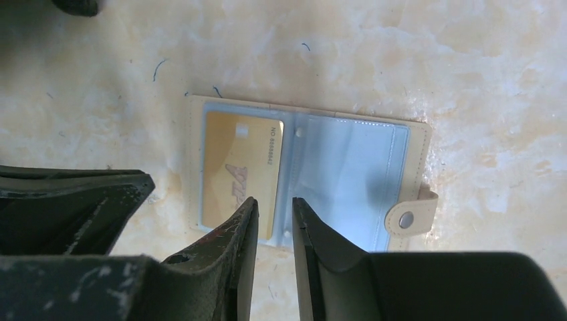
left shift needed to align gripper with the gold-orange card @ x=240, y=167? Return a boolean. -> True
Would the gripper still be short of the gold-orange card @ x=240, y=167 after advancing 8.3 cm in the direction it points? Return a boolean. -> False
